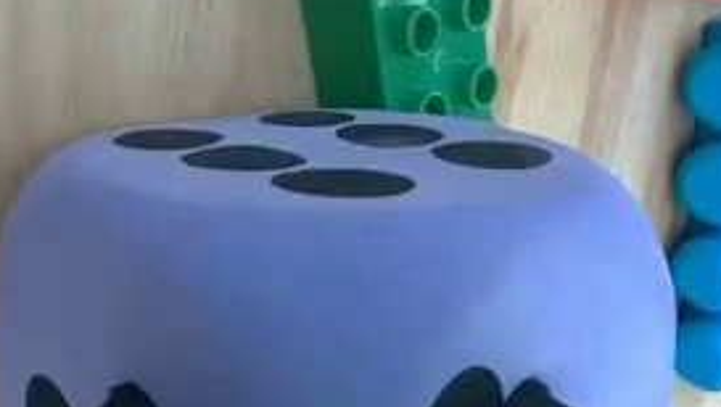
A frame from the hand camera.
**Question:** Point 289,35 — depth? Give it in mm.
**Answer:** approximately 156 millimetres

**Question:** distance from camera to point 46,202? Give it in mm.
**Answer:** approximately 111 millimetres

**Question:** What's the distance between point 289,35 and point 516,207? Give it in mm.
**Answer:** approximately 69 millimetres

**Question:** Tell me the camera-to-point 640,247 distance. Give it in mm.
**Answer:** approximately 117 millimetres

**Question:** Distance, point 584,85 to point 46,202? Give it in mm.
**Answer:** approximately 155 millimetres

